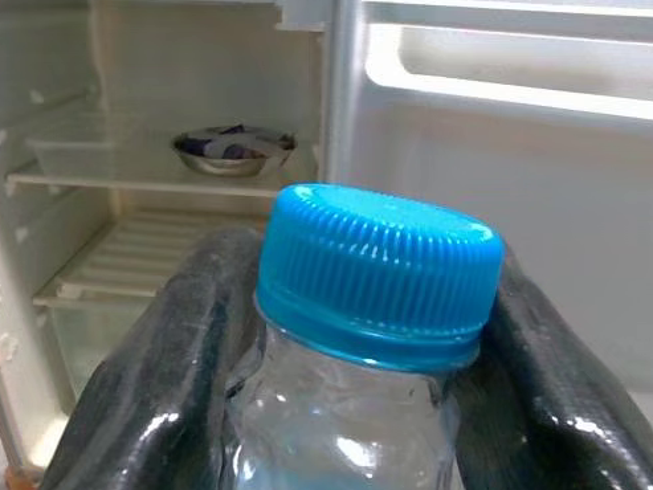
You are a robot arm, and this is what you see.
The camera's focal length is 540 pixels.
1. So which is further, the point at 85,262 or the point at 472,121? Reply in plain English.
The point at 85,262 is farther.
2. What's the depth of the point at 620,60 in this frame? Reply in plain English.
Estimated at 32.8 centimetres.
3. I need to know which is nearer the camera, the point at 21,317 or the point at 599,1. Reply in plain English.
The point at 599,1, it seems.
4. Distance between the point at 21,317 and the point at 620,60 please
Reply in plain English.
It's about 71.0 centimetres.
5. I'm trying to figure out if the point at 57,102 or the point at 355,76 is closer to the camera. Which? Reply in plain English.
The point at 355,76.
